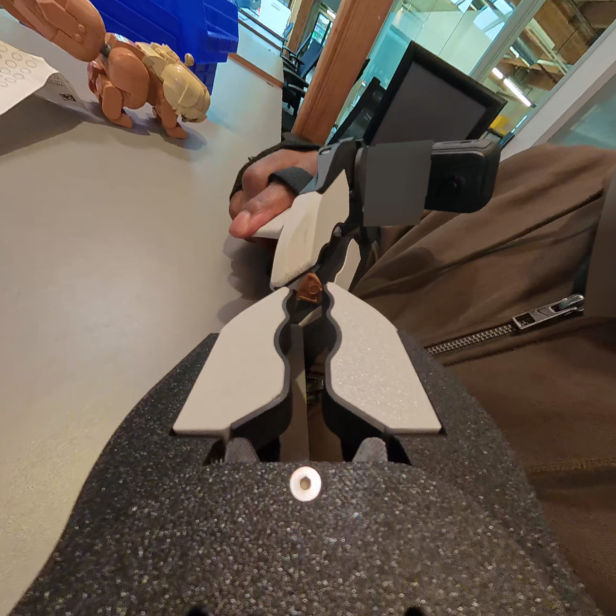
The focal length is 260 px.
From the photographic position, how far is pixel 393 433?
2.47 inches

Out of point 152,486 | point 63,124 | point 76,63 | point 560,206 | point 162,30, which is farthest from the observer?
point 162,30

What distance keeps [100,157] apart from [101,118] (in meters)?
0.083

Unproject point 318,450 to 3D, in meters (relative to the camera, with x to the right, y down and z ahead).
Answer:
(0.007, 0.100, 0.180)

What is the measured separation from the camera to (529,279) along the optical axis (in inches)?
6.86

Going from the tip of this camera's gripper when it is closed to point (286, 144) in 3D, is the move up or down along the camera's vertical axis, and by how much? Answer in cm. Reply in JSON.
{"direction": "up", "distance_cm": 11.6}

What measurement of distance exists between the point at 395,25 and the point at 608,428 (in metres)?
5.335

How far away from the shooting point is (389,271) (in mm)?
248

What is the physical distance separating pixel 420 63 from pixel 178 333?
0.759m

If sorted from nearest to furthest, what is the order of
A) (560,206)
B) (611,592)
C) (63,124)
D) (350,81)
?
(611,592) < (560,206) < (63,124) < (350,81)

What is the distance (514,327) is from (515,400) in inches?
1.85

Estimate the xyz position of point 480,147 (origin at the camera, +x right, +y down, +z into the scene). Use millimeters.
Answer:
(108, -101, 162)

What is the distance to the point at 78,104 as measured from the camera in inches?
10.65

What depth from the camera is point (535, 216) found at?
0.206 m

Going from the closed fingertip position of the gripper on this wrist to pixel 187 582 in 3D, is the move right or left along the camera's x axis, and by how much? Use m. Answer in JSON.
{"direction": "left", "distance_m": 0.017}

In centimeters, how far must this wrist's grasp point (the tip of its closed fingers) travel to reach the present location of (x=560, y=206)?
21.6

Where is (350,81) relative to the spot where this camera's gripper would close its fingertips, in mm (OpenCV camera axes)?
(211, -1106, 1126)

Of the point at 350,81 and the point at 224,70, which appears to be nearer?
the point at 224,70

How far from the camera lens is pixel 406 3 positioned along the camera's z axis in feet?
11.575

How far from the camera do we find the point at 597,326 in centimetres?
14.0

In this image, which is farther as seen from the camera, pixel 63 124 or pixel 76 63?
pixel 76 63

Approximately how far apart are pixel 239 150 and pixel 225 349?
16.93 inches

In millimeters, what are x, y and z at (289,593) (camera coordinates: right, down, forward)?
(-3, 42, 38)

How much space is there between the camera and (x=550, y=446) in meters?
0.118

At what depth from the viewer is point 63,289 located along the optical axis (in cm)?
15.7

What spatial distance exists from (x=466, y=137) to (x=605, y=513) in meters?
0.750

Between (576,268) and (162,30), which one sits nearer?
(576,268)
